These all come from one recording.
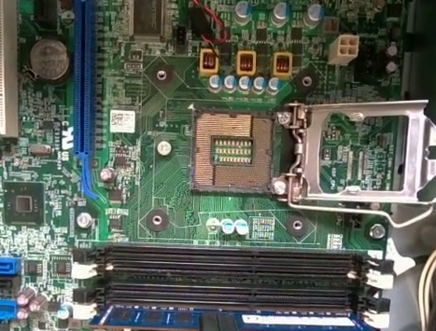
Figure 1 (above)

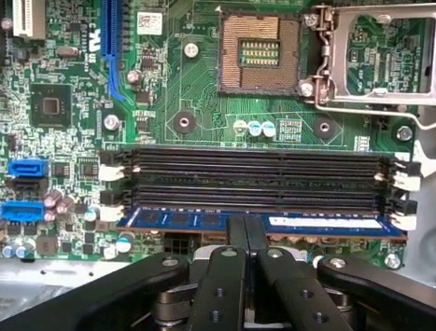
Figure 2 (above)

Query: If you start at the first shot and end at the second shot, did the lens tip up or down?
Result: Down.
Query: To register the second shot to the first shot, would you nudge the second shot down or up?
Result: Down.
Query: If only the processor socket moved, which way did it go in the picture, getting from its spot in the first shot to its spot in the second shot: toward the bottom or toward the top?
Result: Toward the top.
